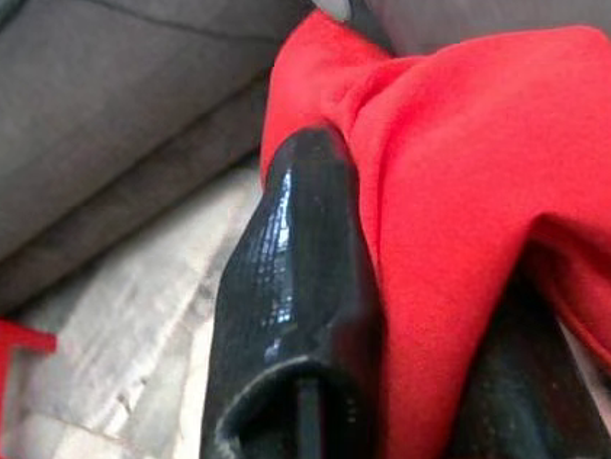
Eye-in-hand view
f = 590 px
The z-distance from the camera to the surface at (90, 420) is 37.3 in.
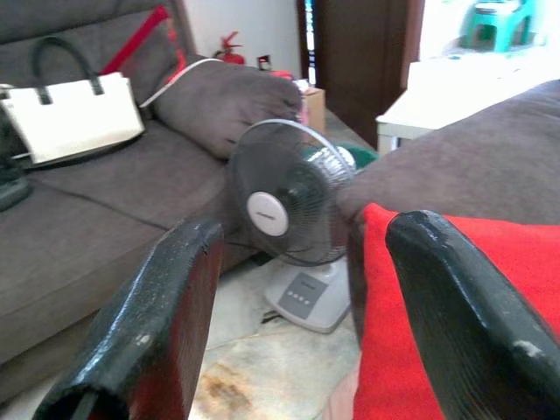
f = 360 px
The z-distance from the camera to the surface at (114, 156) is 33.8 in.
